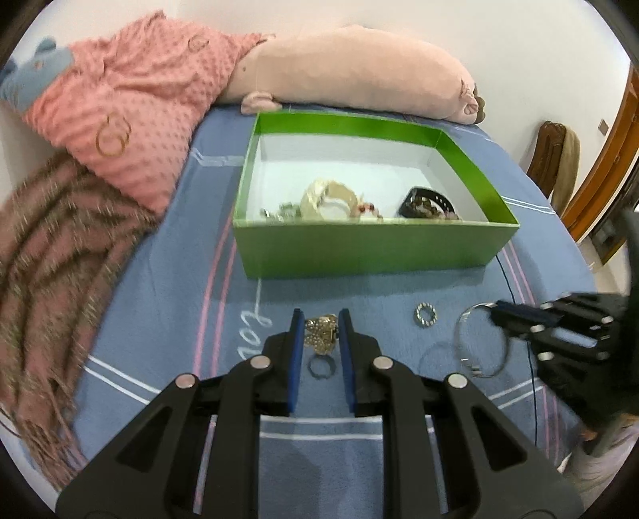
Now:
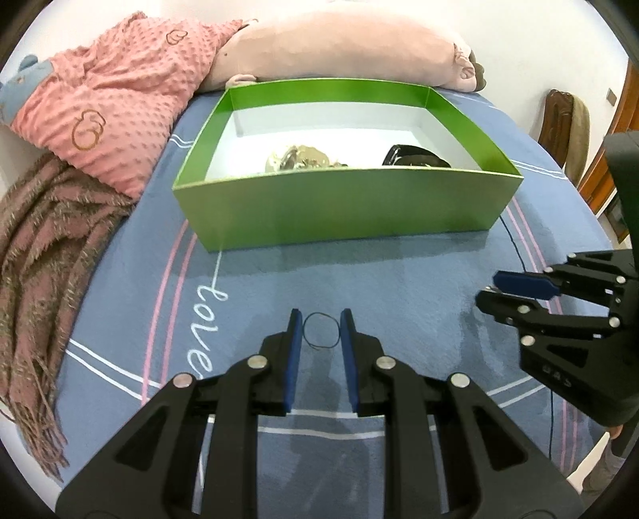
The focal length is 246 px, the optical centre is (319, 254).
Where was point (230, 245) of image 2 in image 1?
[271, 274]
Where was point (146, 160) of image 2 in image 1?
[171, 175]
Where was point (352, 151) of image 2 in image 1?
[370, 188]
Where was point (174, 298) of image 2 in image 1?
[217, 321]
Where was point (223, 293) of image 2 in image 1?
[267, 319]
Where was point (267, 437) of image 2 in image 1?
[315, 442]
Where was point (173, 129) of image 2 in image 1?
[191, 143]
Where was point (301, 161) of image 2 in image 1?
[331, 196]
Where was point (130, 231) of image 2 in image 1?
[159, 250]
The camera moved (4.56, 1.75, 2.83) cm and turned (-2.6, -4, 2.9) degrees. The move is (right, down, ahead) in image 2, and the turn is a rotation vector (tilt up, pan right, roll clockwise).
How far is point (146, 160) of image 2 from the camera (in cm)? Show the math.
Same point in image 1: (171, 175)
Lens distortion: too large to triangulate
Depth: about 23.4 cm
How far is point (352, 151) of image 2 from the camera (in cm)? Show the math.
Same point in image 1: (370, 188)
Lens distortion: too large to triangulate
Depth: about 27.4 cm
